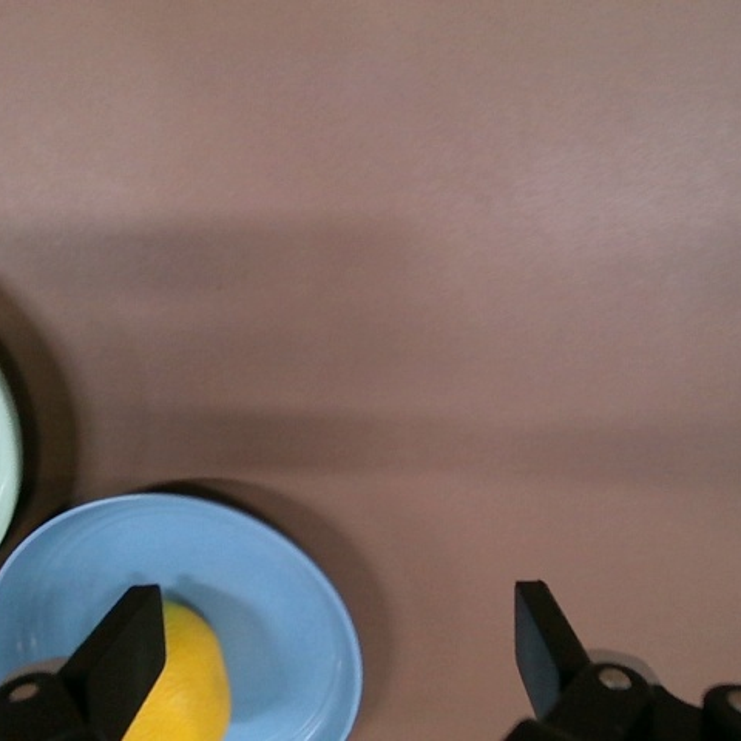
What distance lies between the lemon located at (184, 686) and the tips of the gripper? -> Measured from the fingertips, the lemon located at (184, 686) is 16.6 centimetres away.
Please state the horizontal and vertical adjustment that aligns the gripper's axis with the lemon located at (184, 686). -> To center the lemon located at (184, 686) on the tool axis, the gripper moves 8.0 centimetres to the left and 10.0 centimetres down.
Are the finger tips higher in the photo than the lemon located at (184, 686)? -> Yes.
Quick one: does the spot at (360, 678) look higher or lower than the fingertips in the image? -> The spot at (360, 678) is lower in the image.
